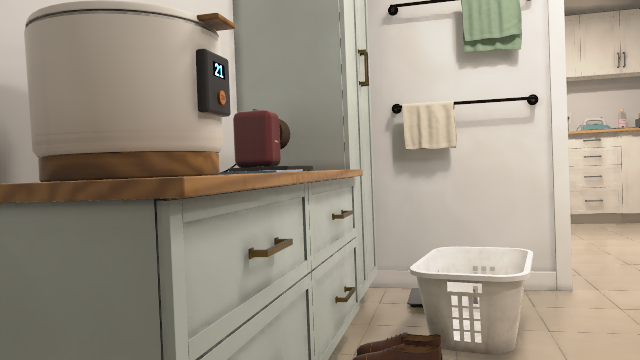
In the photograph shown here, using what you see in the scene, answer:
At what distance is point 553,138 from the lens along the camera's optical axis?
2452 millimetres

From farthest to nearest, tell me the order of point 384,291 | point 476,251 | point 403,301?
point 384,291 → point 403,301 → point 476,251

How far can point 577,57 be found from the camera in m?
5.183

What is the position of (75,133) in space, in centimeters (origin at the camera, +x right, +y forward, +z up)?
(-35.1, 74.1, 6.7)

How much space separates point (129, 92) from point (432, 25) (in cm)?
212.6

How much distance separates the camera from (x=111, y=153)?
748 mm

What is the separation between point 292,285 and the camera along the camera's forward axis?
1129 mm

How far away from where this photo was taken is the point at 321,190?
4.572 ft

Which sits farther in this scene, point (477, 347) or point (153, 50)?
point (477, 347)

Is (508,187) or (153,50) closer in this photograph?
(153,50)

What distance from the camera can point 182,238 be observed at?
0.663 metres

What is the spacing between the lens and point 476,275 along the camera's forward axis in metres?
1.633

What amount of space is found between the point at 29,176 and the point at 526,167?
2.164m

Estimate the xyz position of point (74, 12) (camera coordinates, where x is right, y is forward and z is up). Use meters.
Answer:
(-0.351, 0.738, 0.240)

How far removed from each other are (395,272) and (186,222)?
2.089 m

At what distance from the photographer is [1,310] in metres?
0.697

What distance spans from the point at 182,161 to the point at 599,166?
5.015m

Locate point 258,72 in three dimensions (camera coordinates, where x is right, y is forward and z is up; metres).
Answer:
(-0.238, 1.993, 0.415)

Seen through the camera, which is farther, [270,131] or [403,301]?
[403,301]

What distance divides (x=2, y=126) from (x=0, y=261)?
367 mm

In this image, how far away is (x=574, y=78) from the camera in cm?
529.7

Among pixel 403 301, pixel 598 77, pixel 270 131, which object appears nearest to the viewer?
pixel 270 131

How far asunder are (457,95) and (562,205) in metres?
0.725
